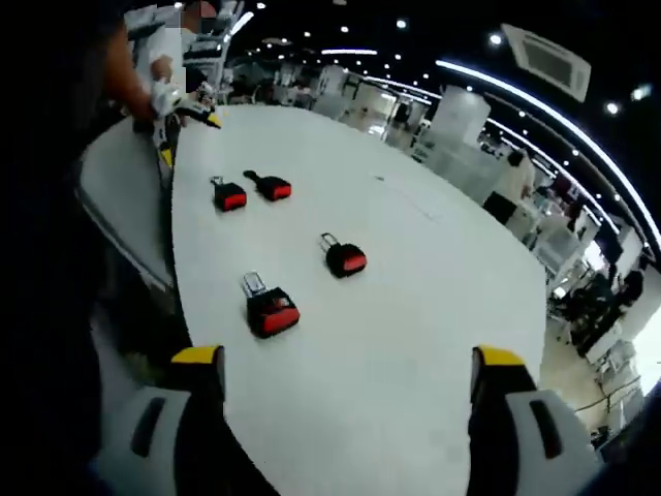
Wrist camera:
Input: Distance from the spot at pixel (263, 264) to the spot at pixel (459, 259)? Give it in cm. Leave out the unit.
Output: 37.7
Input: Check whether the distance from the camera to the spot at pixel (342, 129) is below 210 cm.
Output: yes
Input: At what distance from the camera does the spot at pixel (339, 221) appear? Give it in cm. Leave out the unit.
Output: 40.5
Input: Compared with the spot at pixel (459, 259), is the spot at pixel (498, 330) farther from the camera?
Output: no
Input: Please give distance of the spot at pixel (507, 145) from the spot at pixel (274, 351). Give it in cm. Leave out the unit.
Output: 569.3
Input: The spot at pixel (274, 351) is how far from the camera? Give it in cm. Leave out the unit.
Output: 19.7
